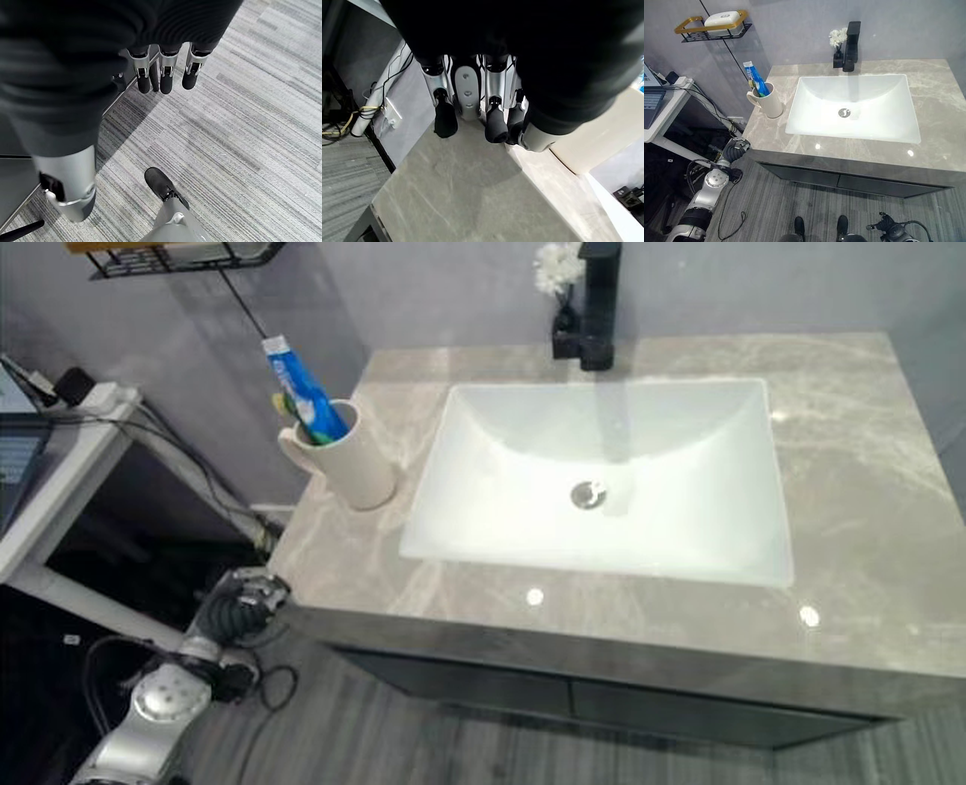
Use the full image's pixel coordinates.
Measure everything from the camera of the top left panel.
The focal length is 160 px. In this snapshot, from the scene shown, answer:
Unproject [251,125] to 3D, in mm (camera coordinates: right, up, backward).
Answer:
(350, 13, -561)

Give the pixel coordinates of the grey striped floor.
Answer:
(242, 131)

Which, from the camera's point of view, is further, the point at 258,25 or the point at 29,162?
the point at 258,25

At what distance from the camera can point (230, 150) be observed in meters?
0.546

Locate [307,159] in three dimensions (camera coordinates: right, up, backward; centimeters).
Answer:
(51.1, -10.0, -51.5)

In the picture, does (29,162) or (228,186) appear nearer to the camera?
(29,162)

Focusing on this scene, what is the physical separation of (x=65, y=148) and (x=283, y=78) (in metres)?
0.771

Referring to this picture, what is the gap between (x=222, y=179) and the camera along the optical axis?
52.8 centimetres

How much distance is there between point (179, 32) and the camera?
0.244 feet

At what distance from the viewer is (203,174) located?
53.8 centimetres

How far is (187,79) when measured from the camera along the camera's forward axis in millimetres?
168

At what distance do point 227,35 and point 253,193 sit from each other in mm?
622

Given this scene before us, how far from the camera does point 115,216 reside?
0.540 metres

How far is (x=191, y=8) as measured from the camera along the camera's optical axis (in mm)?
63

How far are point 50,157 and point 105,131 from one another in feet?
1.923

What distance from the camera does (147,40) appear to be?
0.078 m

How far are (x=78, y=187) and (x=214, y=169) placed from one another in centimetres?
53.9

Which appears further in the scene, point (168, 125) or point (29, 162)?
point (168, 125)
